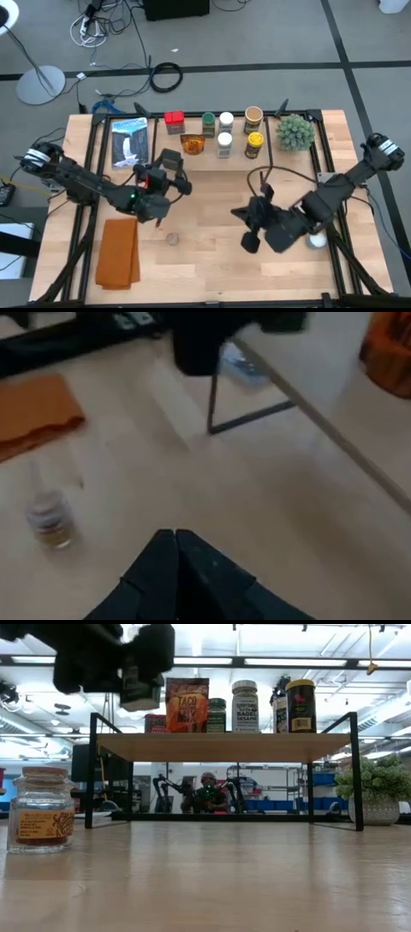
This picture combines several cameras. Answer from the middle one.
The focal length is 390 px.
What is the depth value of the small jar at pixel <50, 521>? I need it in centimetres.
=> approximately 34.2 centimetres
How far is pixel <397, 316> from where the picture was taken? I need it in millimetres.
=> approximately 299 millimetres
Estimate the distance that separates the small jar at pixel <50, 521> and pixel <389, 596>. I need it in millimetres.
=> approximately 311 millimetres
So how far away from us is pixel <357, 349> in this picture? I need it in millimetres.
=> approximately 362 millimetres
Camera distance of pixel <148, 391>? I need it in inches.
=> approximately 21.2 inches
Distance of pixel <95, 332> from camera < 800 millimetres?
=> yes
